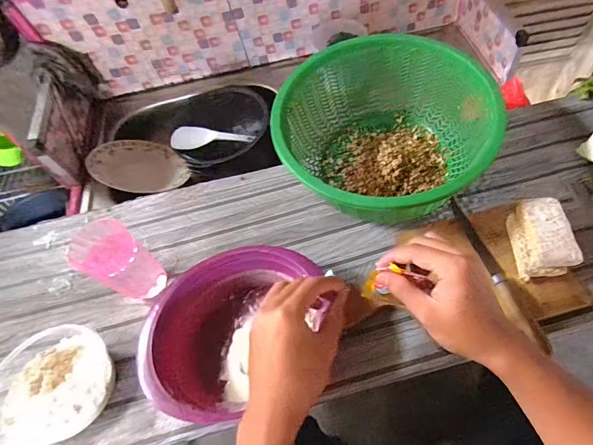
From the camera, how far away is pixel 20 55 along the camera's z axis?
3.049 ft

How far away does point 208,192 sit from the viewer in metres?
0.68

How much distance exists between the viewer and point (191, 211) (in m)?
0.67

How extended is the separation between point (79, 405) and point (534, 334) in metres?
0.56

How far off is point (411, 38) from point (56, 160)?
70.8cm

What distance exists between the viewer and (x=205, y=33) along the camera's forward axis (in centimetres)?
89.1

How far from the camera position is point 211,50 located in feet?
3.04

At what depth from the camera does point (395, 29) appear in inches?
36.95

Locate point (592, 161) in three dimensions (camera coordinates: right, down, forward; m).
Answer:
(0.483, -0.100, 0.537)

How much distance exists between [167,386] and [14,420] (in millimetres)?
199

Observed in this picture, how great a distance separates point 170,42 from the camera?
2.945ft

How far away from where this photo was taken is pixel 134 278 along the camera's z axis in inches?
21.32

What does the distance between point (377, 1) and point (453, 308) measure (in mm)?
833

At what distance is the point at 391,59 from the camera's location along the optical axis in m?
0.62

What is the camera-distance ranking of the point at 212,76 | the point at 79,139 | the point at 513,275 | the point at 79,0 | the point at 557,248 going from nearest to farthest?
the point at 557,248 → the point at 513,275 → the point at 79,0 → the point at 79,139 → the point at 212,76

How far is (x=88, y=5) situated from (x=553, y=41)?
1355mm

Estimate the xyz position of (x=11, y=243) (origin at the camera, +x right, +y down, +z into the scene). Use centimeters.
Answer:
(-46.7, 3.6, 68.4)

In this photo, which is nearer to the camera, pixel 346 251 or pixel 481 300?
pixel 481 300

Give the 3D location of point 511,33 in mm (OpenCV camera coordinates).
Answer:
(454, -397, 719)

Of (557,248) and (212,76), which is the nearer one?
(557,248)

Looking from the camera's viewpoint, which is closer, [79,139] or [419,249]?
[419,249]

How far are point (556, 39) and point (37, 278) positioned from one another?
1569mm

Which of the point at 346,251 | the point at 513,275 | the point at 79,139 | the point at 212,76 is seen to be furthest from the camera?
the point at 212,76
